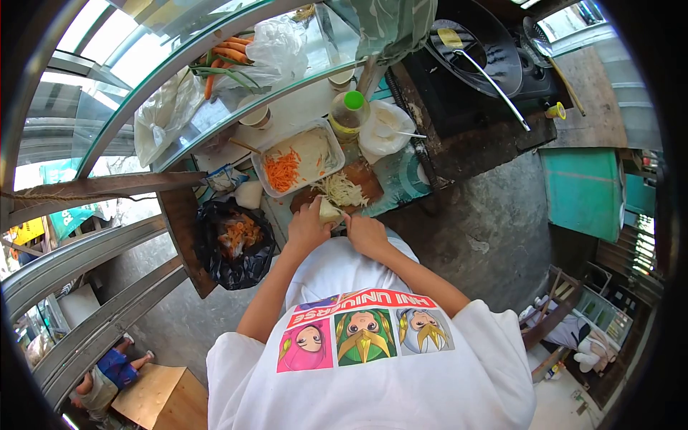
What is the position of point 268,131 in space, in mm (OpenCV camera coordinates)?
(-167, -225, 504)

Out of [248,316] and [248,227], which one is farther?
[248,227]

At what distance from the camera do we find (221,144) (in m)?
0.466

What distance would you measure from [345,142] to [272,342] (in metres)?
0.459

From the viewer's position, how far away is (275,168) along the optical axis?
52.5 cm

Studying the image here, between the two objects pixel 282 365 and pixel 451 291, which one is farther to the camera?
pixel 451 291

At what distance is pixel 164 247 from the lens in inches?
52.17

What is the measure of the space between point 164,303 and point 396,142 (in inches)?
84.51

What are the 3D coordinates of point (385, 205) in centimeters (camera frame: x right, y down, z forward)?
(13.2, -4.3, 57.3)

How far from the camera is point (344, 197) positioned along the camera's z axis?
1.800ft

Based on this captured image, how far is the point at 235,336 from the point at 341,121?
1.333 feet

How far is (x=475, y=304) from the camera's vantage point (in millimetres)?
283

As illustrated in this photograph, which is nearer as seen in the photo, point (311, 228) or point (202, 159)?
point (311, 228)

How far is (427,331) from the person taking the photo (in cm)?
21.2

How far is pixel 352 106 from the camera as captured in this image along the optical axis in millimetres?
316

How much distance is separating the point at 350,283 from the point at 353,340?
17.8 cm

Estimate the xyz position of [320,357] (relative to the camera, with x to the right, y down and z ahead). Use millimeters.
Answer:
(-16, 149, 208)

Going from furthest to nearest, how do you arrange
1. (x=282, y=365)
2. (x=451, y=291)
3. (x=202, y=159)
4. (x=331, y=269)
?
1. (x=202, y=159)
2. (x=331, y=269)
3. (x=451, y=291)
4. (x=282, y=365)

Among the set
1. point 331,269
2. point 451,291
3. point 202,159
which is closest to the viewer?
point 451,291

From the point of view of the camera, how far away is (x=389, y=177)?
0.565m

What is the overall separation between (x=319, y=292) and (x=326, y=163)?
0.320m

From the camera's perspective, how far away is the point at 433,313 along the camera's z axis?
0.238 metres

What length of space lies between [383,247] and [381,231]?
0.041 meters
